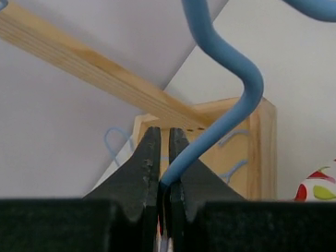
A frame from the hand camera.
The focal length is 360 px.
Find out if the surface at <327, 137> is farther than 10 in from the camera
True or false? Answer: True
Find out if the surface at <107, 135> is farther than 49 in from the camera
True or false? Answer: False
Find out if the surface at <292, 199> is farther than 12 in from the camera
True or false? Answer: True
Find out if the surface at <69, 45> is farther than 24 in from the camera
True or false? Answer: False
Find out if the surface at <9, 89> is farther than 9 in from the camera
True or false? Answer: True
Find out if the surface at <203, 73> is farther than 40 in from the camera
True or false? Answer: False
